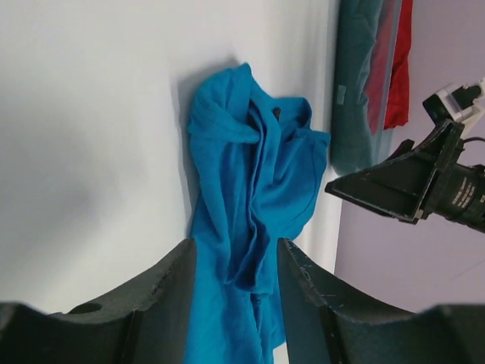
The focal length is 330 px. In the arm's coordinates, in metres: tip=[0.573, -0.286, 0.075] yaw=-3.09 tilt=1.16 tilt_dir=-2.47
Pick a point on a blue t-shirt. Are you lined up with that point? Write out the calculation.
Blue t-shirt: at (253, 170)
Spot straight below the gripper: (139, 221)
Offset right in the image ≈ 0.087 m
Offset up in the image ≈ 0.013 m
Image right, in the arm's axes = (cos(yaw), sin(yaw)) = (cos(-3.09), sin(-3.09)) = (-0.999, -0.052)
Image up, in the arm's axes = (-sin(yaw), cos(yaw)) = (0.052, -0.999)
Move = offset right × image right + offset up × image up = 0.087 × (-0.999, -0.052) + 0.013 × (0.052, -0.999) = (-0.086, -0.018) m
Goal = tip + move = (0.573, -0.286) + (-0.086, -0.018) = (0.487, -0.304) m
Distance to move = √((-0.086)² + (-0.018)²) = 0.088 m
Lined up (within 0.02 m)? 0.088 ≥ 0.02, so no
